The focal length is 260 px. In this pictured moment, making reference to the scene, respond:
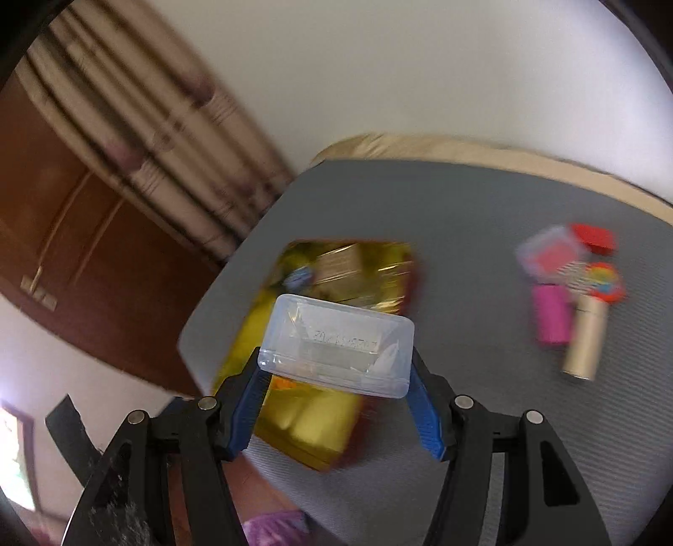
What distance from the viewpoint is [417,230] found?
0.317 m

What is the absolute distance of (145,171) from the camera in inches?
20.01

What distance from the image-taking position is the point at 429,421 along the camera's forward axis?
0.239 feet

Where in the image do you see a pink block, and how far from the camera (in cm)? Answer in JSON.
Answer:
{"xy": [551, 313], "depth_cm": 17.4}

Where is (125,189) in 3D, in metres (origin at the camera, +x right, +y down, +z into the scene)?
(-0.573, -0.260, 0.499)

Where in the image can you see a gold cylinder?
(587, 340)

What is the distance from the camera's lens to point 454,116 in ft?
1.106

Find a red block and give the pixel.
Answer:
(595, 237)

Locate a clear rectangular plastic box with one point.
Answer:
[337,349]

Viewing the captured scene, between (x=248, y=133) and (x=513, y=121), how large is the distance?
69.3cm

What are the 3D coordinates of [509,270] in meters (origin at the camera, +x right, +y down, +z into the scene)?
(0.187, -0.014, 0.230)

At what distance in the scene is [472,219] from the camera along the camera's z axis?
0.284 m

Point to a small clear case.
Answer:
[547,254]

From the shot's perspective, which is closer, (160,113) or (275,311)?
(275,311)

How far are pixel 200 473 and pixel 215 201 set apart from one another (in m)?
0.780

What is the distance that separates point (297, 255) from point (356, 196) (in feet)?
0.506

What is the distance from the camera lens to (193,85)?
0.477 metres

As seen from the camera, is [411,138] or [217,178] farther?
[217,178]

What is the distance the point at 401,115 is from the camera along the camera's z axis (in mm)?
402

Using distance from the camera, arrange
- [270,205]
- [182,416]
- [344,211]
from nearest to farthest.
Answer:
[182,416]
[344,211]
[270,205]

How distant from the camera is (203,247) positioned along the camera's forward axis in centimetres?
72.3

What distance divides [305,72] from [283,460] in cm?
66.4
